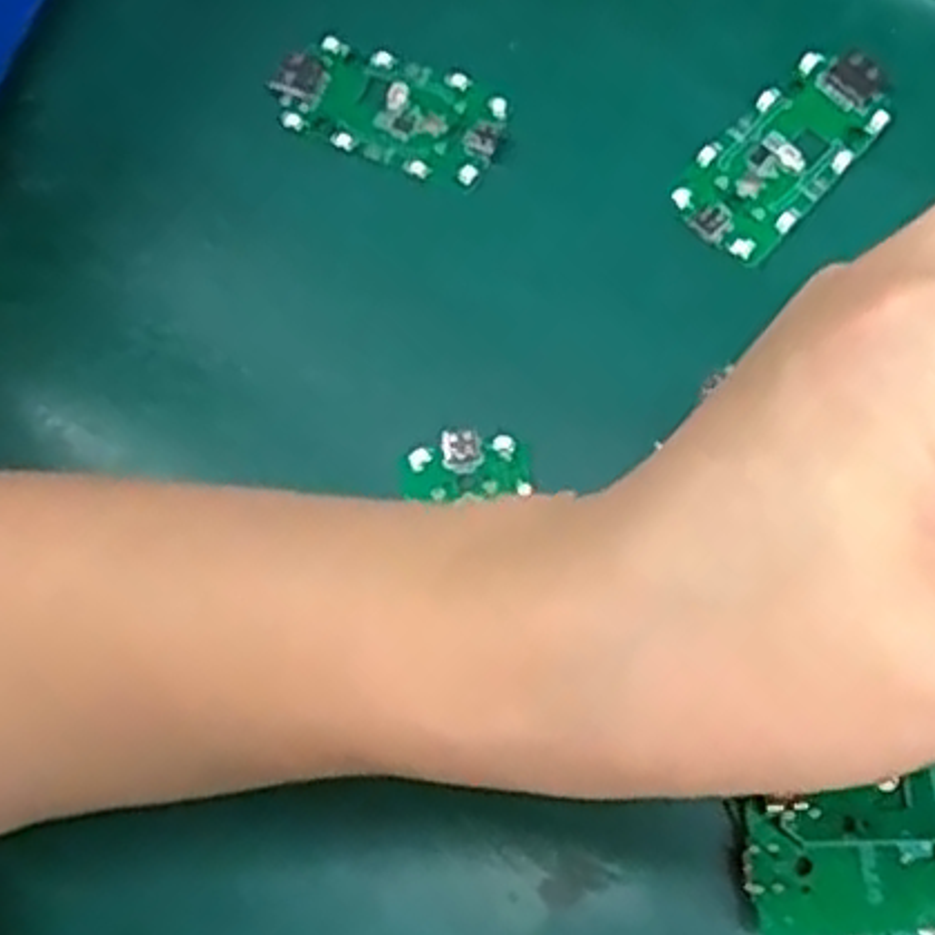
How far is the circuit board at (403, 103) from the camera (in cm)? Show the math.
Edges: (271, 79), (505, 145)
Real span ≈ 6.6 cm
Apparent span = √((505 - 271)² + (145 - 79)²) = 243 px
Focal length ≈ 1310 px
Depth = focal length × real span / apparent span = 1310 × 6.6 / 243 = 35.6 cm
